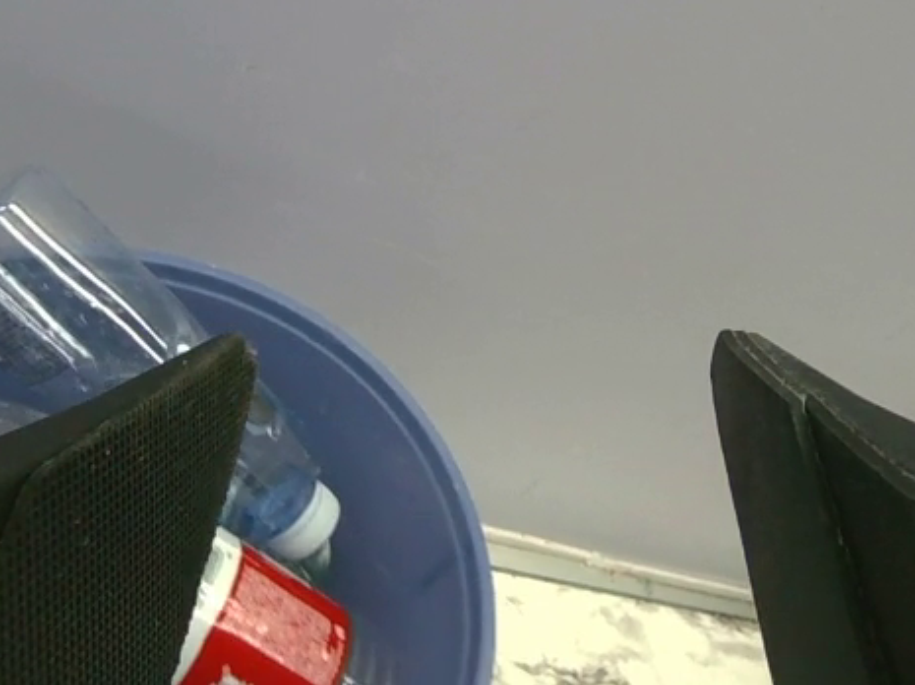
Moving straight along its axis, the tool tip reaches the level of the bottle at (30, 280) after 8.6cm.
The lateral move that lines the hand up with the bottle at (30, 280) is 15.0cm to the left.
